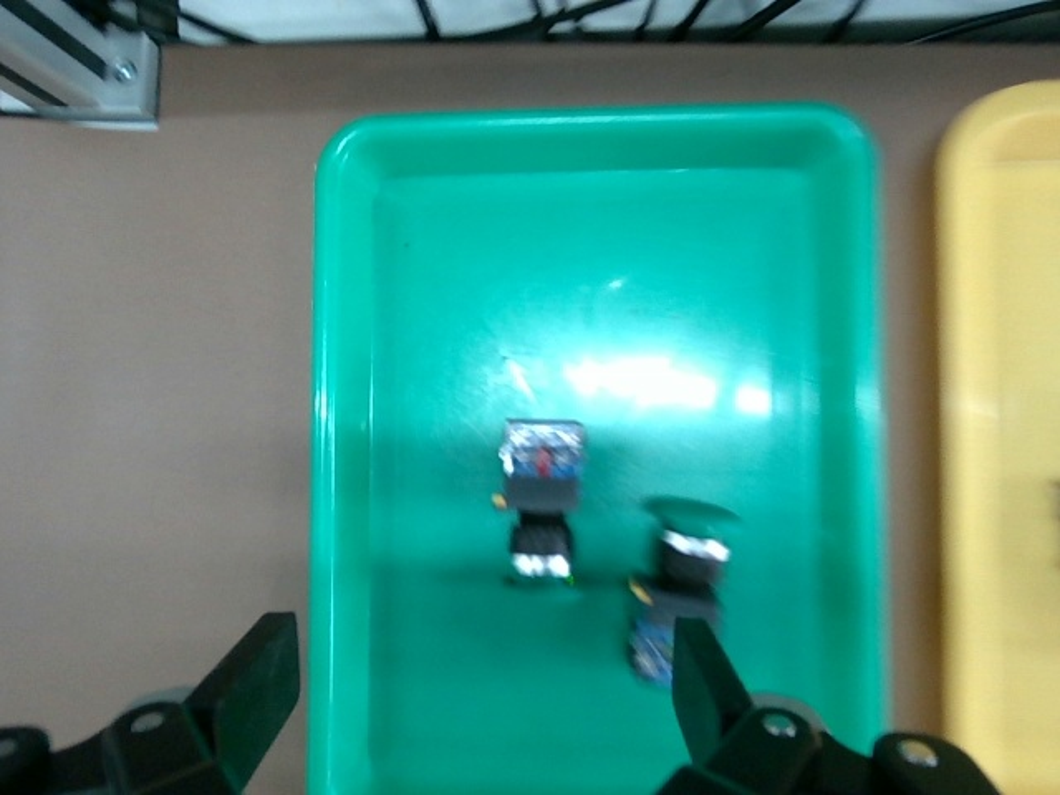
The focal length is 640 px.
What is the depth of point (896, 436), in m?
0.297
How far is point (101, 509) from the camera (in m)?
0.322
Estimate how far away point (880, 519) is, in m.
0.276
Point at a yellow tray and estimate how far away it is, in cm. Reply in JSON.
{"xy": [999, 164], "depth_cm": 29.7}
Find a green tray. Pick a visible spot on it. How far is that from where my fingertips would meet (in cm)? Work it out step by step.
Where the fingertips would meet: at (492, 633), depth: about 16.4 cm
Green tray: at (653, 277), depth: about 30.8 cm
Forward = object depth - fingertip depth = 30.8 - 16.4 = 14.4 cm
Right of the fingertips: about 6.8 cm
Down from the fingertips: about -11.9 cm
Distance = sqrt(forward^2 + right^2 + down^2) = sqrt(14.4^2 + 6.8^2 + (-11.9)^2) = 19.9 cm
